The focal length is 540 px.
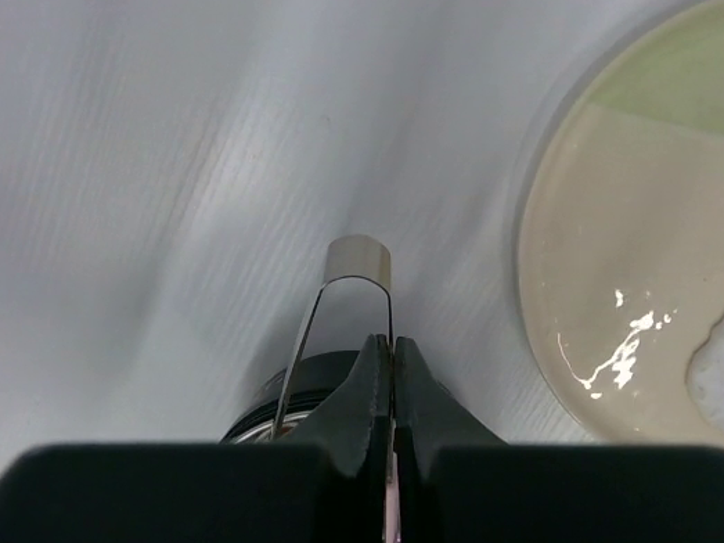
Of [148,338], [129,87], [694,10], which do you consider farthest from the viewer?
[148,338]

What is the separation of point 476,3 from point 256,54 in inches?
3.55

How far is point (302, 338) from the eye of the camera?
24.8 centimetres

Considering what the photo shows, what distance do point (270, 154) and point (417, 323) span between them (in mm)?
97

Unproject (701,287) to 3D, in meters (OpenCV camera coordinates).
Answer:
(0.144, 0.007, 0.219)

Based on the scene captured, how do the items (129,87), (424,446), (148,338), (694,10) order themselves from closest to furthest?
(424,446)
(694,10)
(129,87)
(148,338)

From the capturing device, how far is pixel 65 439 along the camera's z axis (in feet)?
0.914

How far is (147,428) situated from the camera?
0.272m

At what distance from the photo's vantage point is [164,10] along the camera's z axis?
0.734 ft

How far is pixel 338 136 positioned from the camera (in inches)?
8.98

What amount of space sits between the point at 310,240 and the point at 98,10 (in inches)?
4.95

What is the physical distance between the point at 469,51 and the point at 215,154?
11.4 cm

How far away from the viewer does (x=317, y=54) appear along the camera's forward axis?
0.221m

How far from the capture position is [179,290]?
9.94 inches

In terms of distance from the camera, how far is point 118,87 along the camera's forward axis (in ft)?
0.766

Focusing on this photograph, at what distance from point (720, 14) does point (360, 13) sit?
136mm

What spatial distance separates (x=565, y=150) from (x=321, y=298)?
12.1cm

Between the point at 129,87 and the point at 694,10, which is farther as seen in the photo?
the point at 129,87

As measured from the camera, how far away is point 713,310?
8.67 inches

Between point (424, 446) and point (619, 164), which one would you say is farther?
point (619, 164)

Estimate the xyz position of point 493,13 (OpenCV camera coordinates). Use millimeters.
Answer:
(52, -101, 210)

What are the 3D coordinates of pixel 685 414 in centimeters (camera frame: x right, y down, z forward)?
(14.6, 6.5, 23.3)

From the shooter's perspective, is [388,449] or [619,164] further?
[619,164]
